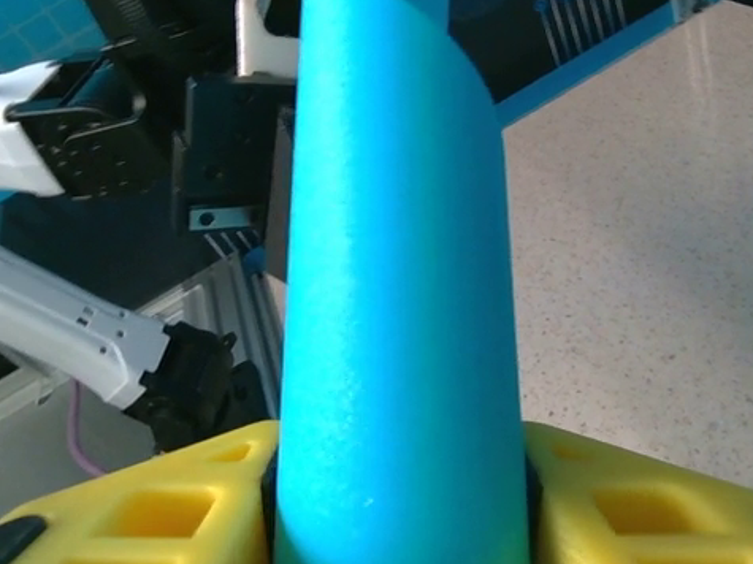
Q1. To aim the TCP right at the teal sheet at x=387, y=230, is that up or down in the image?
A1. up

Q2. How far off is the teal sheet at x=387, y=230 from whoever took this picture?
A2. 71 mm

